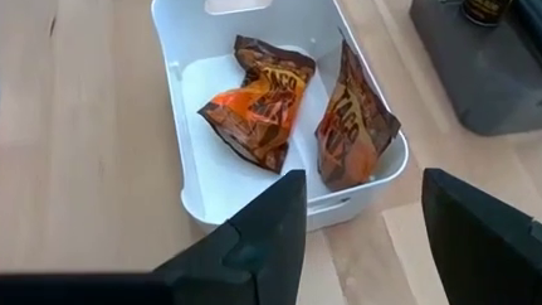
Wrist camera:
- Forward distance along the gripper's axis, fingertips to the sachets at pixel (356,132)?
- Looks like 15 cm.
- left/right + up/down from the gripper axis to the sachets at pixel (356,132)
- It's 1 cm right and 4 cm down in the gripper's frame.
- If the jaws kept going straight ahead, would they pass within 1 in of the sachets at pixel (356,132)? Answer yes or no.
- no
